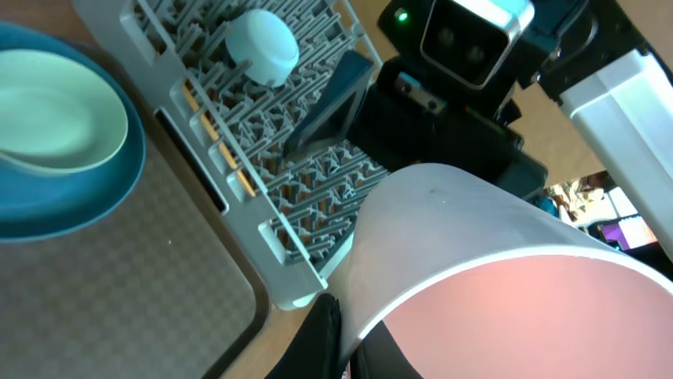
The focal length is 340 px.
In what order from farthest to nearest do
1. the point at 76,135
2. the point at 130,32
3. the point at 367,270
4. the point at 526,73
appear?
the point at 130,32, the point at 76,135, the point at 526,73, the point at 367,270

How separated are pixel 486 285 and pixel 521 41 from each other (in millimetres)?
115

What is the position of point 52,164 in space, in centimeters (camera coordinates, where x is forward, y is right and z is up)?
(32.9, -28.0, 2.4)

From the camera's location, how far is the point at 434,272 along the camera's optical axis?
0.208 feet

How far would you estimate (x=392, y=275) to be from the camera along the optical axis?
70 millimetres

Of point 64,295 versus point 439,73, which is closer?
point 439,73

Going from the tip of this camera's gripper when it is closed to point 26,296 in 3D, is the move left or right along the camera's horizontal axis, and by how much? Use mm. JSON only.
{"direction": "left", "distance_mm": 270}

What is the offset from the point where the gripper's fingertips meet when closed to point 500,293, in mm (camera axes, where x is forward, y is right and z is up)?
(23, 57, -2)

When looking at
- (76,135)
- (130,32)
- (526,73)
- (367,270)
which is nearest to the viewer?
(367,270)

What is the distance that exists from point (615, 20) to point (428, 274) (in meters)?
0.239

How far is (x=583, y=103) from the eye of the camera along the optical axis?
23.4cm

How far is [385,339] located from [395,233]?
0.027 m

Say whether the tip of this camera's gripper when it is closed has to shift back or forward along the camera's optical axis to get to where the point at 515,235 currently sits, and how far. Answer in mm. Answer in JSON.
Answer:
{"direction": "back", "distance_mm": 27}

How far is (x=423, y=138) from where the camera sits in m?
0.228

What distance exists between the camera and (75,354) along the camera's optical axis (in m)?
0.304

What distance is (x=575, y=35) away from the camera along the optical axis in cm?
20.9

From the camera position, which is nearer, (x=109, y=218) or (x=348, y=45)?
(x=109, y=218)

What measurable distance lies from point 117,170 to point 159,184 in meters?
0.061

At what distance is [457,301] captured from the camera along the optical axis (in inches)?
4.91

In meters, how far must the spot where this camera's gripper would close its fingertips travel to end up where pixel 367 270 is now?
0.022

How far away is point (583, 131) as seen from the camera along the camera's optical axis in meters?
0.246

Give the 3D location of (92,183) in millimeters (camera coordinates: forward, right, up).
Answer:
(343, -251, 6)

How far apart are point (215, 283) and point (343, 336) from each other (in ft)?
1.281

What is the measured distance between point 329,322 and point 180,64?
38.0 centimetres

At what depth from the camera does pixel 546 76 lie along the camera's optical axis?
234 millimetres

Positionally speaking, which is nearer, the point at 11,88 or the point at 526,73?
the point at 526,73

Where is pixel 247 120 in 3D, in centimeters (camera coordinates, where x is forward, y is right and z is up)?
(52.9, -14.1, 10.7)
